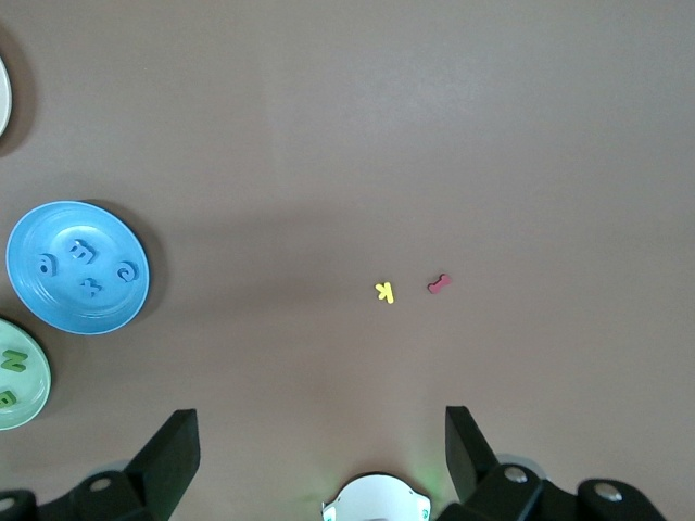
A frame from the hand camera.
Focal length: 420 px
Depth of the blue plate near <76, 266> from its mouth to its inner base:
0.7 inches
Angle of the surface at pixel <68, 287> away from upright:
87°
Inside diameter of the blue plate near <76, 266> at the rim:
7.3 inches
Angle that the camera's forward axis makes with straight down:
16°
